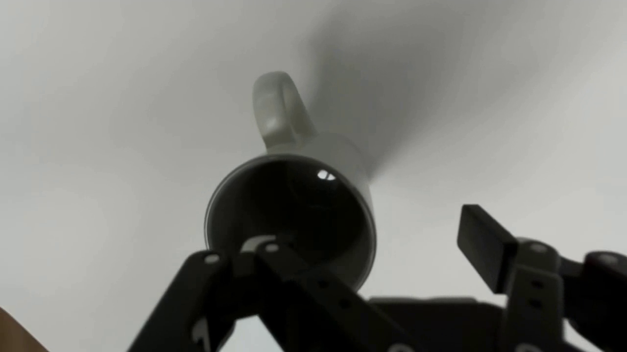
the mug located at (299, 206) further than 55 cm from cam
No.
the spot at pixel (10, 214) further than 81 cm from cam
No.
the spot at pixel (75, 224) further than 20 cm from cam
Yes.
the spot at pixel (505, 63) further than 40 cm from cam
No.
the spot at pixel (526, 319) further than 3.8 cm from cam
Yes.
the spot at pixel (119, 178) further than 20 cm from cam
Yes.
